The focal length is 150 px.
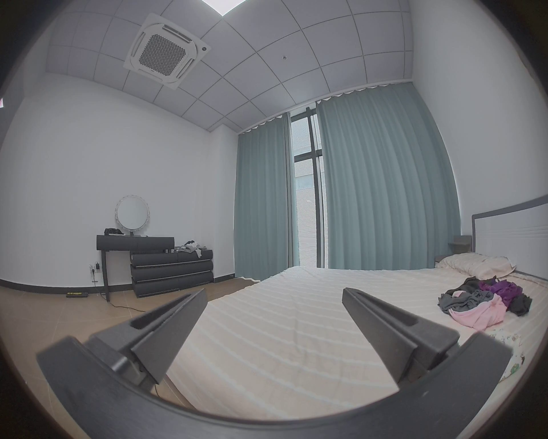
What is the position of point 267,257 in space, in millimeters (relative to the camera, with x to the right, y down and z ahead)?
(-103, 600, 2283)

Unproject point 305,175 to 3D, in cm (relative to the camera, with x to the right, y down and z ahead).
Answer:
(48.6, -67.7, 217.7)

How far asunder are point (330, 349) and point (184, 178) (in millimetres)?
2810

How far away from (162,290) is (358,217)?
8.633 ft

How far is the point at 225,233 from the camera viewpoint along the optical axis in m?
2.528

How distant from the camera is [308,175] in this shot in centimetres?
215.4

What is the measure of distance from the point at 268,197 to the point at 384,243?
174.7cm

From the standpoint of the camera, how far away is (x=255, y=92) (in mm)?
1860

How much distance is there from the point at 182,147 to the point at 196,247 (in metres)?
1.781

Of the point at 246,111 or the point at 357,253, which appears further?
the point at 246,111

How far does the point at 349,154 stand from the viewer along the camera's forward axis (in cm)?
171.6

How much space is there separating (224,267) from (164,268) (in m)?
1.036

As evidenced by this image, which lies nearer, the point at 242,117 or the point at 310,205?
the point at 310,205

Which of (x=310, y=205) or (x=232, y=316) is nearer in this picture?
(x=232, y=316)

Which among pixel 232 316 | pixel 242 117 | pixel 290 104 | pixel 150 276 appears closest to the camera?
pixel 232 316

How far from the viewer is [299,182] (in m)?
2.217

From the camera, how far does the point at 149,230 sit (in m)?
1.733

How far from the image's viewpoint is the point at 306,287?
0.972 meters

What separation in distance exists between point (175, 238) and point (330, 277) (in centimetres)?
224.1

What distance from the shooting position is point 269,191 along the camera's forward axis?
2.359 metres

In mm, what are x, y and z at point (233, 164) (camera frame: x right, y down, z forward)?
(-796, -1104, 2800)

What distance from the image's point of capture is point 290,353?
35.6 centimetres

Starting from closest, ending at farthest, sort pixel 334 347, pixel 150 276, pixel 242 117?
pixel 334 347 < pixel 150 276 < pixel 242 117
